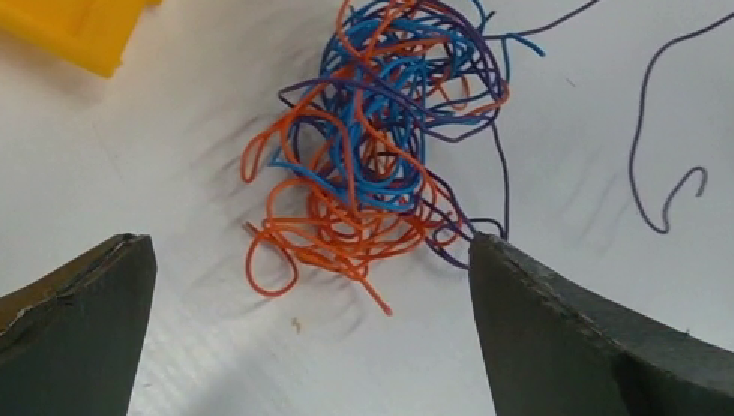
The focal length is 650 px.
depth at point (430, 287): 11 inches
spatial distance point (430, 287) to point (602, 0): 9 inches
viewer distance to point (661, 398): 3 inches
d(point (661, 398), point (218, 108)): 9 inches
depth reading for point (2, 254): 8 inches
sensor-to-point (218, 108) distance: 10 inches
